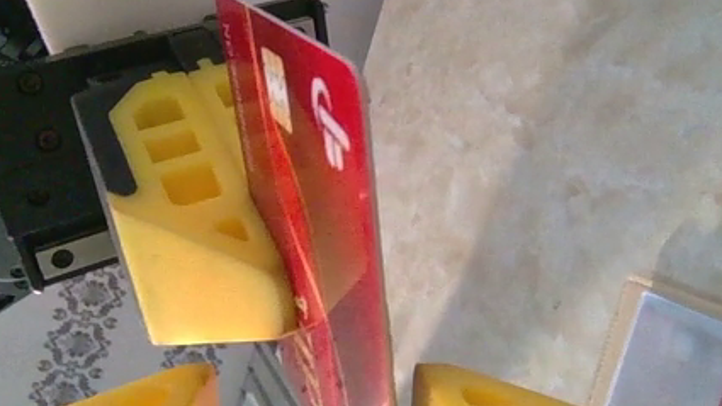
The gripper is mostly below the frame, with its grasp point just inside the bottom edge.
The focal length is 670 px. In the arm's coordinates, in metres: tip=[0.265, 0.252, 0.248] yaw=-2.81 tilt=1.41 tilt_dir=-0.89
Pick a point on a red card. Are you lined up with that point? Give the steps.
Red card: at (301, 111)
Spot straight below the gripper: (356, 404)
Gap right in the image ≈ 0.030 m, ignoring height (the point only appears left of the landing spot because of the viewpoint)
Gap up in the image ≈ 0.022 m
Image right, in the arm's axes = (cos(yaw), sin(yaw)) = (cos(-2.81), sin(-2.81)) = (-0.946, -0.326)
Image up, in the arm's axes = (-sin(yaw), cos(yaw)) = (0.326, -0.946)
Move = gap right * image right + gap up * image up = 0.030 * (-0.946, -0.326) + 0.022 * (0.326, -0.946) = (-0.021, -0.031) m
Target = tip + move = (0.265, 0.252) + (-0.021, -0.031) = (0.244, 0.221) m
Distance to move = sqrt((-0.021)^2 + (-0.031)^2) = 0.037 m
Lined up (within 0.02 m)? 0.037 >= 0.02, so no
